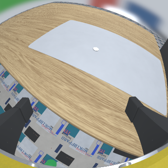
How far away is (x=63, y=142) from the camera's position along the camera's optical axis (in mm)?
629

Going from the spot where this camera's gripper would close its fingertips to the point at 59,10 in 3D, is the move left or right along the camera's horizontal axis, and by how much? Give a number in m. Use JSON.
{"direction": "left", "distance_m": 0.193}

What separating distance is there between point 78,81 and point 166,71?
73.2 cm

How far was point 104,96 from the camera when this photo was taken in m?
0.219

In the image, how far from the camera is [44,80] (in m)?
0.219

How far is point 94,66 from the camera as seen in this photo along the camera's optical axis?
0.265m

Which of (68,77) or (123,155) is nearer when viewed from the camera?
(68,77)

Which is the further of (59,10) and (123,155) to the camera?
(59,10)

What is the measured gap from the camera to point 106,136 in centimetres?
17.0

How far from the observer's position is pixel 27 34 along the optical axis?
0.331m

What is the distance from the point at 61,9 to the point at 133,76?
79.4cm

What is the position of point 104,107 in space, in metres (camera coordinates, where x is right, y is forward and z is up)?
(0.048, 0.205, -0.054)

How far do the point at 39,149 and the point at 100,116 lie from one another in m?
0.733

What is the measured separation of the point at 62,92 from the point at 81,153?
0.686 metres

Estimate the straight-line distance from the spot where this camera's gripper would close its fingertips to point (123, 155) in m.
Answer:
0.698

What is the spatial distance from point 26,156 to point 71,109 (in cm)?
80.4

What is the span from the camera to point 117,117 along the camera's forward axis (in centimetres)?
19.5

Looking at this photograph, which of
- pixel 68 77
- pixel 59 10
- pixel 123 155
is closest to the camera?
pixel 68 77

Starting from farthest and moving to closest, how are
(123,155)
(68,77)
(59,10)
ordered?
(59,10) > (123,155) > (68,77)

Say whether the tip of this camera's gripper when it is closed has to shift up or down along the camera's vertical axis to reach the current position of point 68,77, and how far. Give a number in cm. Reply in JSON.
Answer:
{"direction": "up", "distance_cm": 4.1}

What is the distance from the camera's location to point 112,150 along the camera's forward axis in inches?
24.87

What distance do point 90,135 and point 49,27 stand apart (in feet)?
1.616

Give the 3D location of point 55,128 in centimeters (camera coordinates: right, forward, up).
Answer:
(-23.7, 68.0, -38.4)

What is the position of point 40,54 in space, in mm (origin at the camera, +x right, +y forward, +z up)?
(-143, 266, 98)

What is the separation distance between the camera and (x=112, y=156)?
0.602 meters
